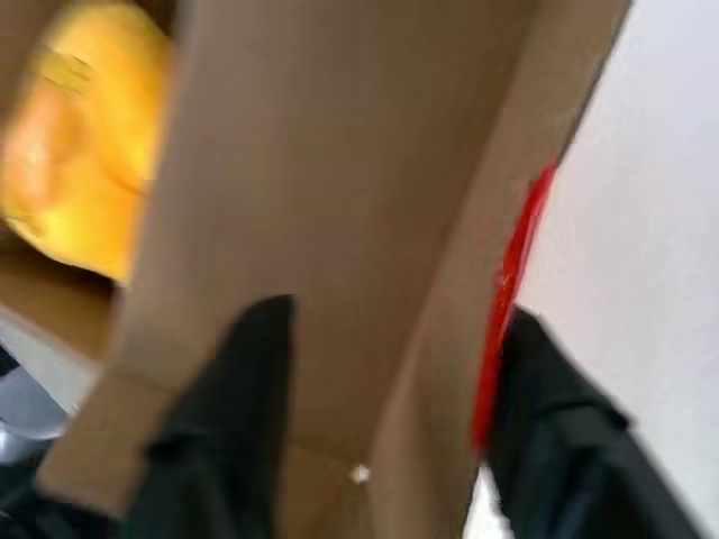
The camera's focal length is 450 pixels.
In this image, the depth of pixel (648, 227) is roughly 16 centimetres.
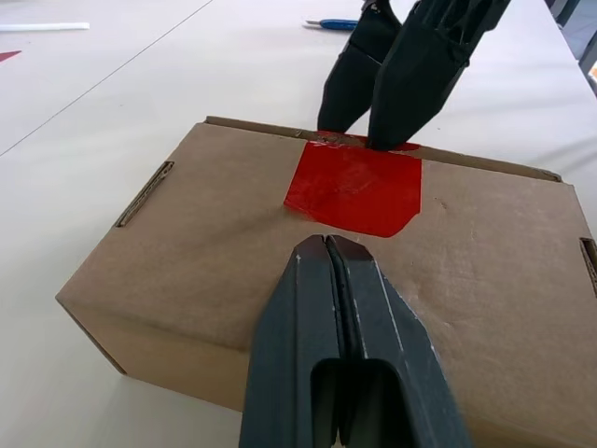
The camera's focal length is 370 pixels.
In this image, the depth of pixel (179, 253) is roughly 10 centimetres.
